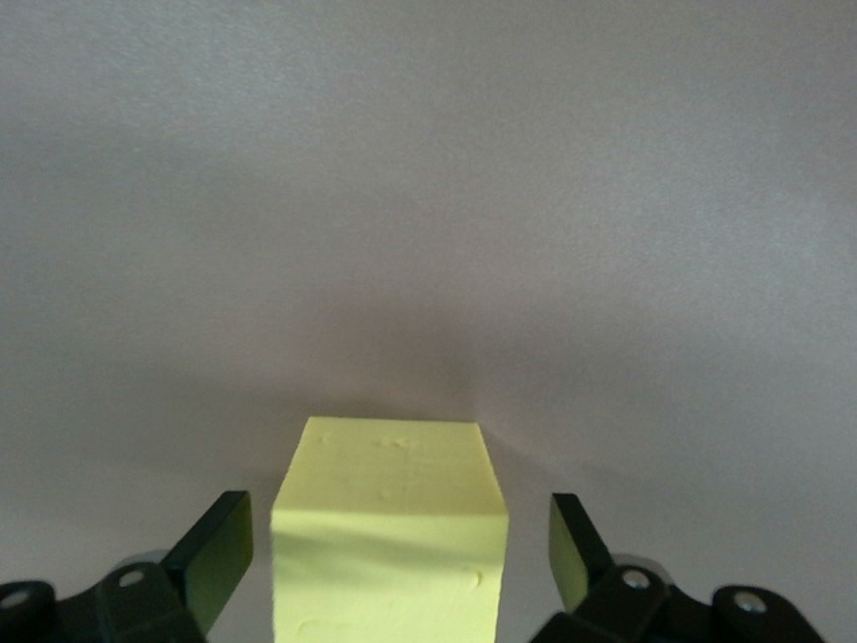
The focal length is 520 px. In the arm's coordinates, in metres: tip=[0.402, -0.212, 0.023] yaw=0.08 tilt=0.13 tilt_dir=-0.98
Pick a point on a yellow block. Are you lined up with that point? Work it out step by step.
Yellow block: pixel (391, 519)
Where the gripper would land: (400, 523)
Offset right in the image ~ -0.001 m
Offset up in the image ~ 0.022 m
Image right, in the arm's axes = (cos(yaw), sin(yaw)) = (cos(0.08), sin(0.08)) = (0.997, 0.080)
Image up, in the arm's axes = (-sin(yaw), cos(yaw)) = (-0.080, 0.997)
Move = offset right * image right + offset up * image up = -0.001 * (0.997, 0.080) + 0.022 * (-0.080, 0.997) = (-0.003, 0.022) m
New position = tip + move = (0.402, -0.212) + (-0.003, 0.022) = (0.399, -0.190) m
Distance to move = sqrt((-0.003)**2 + 0.022**2) = 0.022 m
Lined up (within 0.02 m)? 0.022 >= 0.02, so no
